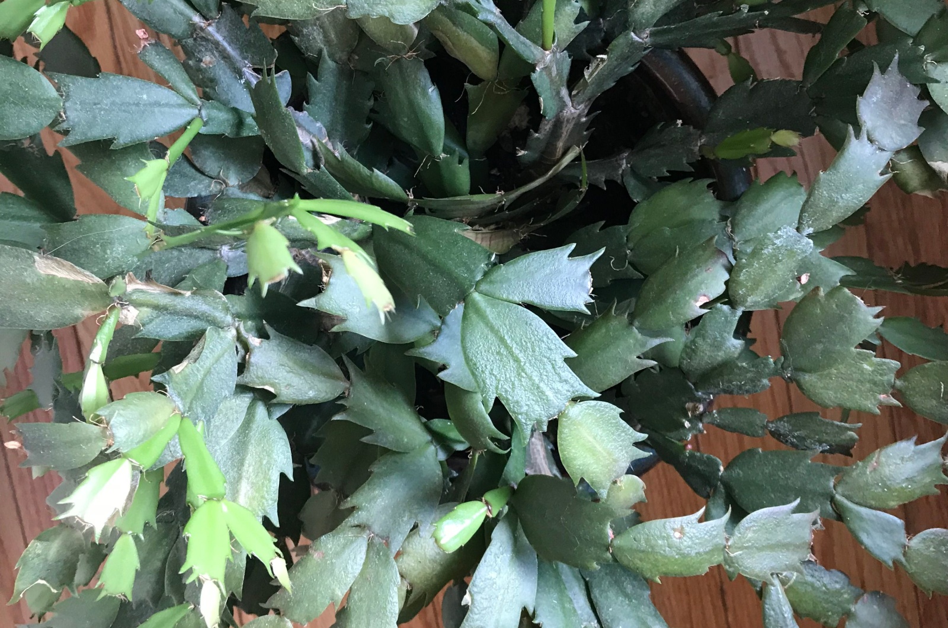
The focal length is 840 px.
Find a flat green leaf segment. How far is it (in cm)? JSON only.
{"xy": [121, 108], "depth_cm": 28.8}
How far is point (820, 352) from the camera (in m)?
0.30
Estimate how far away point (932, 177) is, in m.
0.31
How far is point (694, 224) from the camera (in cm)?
32.3
